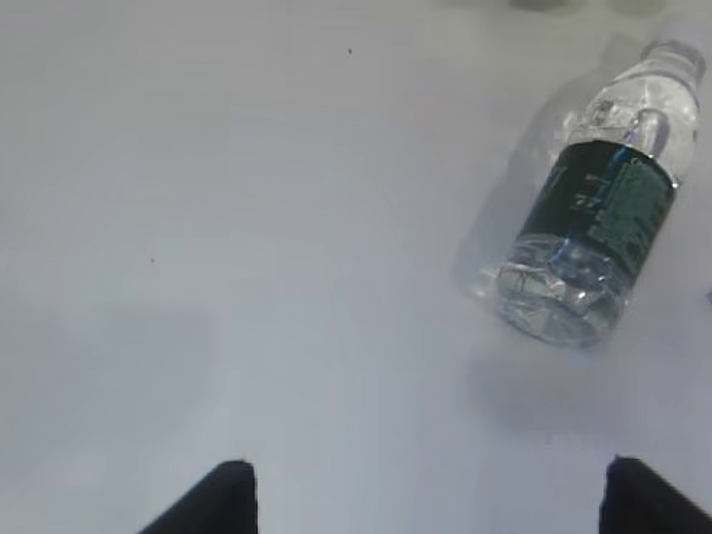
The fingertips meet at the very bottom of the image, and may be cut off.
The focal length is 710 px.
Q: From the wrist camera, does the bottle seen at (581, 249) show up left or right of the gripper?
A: Right.
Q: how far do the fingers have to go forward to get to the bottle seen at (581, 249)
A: Approx. 7.9 inches.
